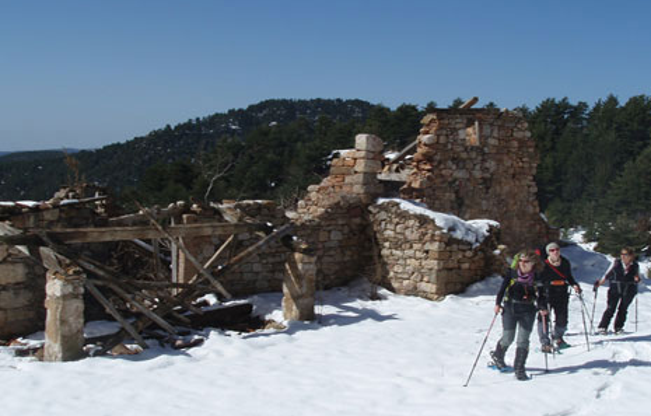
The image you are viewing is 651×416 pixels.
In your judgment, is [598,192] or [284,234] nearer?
[284,234]

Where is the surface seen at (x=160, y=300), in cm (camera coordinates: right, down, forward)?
(-239, 135, 872)

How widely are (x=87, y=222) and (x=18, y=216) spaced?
1.43 meters

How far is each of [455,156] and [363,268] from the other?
3.40 m

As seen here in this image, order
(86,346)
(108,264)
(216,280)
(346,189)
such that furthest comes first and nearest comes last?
(346,189) → (108,264) → (216,280) → (86,346)

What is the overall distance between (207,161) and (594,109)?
35218mm

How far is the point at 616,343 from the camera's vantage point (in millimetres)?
7548

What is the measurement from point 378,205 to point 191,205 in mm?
3649

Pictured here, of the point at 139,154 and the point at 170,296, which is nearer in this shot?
the point at 170,296

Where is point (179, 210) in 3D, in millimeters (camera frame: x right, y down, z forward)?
(-2521, 54, 10453)

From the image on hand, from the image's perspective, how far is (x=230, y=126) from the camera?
51.9 m

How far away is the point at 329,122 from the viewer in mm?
42251

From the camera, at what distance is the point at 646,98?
152 feet

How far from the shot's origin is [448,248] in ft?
35.2

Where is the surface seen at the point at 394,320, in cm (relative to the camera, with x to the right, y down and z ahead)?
(112, 183, 946)

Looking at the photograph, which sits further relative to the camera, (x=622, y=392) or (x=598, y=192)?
(x=598, y=192)

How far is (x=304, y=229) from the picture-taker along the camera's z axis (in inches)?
449

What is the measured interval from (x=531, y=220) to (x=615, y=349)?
291 inches

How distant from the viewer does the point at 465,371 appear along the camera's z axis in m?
6.64

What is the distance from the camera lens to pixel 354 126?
39698mm

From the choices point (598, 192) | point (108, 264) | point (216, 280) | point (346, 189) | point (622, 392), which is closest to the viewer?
point (622, 392)

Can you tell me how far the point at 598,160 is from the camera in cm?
4216

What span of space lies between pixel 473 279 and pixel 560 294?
3704mm
